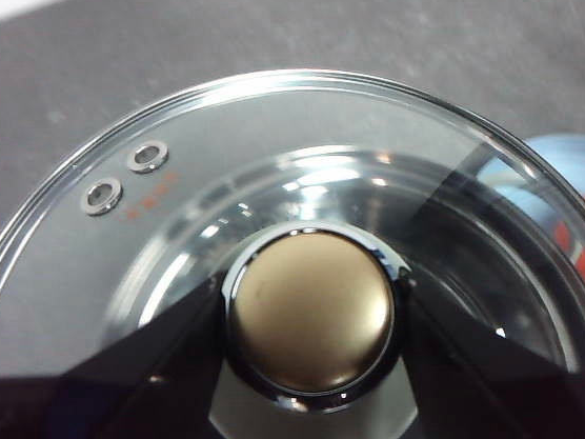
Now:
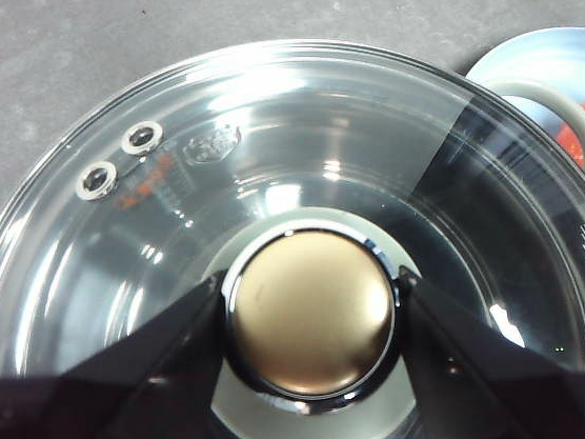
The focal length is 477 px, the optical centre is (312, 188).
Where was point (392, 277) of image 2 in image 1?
moved
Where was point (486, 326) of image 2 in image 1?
on the gripper
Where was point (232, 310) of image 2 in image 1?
moved
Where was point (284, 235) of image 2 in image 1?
moved
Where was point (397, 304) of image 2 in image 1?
moved
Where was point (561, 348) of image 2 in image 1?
hidden
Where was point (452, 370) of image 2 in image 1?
on the gripper
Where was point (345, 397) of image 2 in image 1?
moved
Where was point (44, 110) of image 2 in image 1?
hidden
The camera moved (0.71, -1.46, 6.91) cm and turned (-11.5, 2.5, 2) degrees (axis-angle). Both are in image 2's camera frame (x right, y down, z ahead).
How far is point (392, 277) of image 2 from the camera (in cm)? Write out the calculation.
Same point in image 1: it moved, so can't triangulate
Depth by eye ~ 11.4 cm
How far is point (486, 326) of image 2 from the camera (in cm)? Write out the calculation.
Same point in image 1: it moves with the camera, so can't triangulate
Depth by eye ~ 9.7 cm
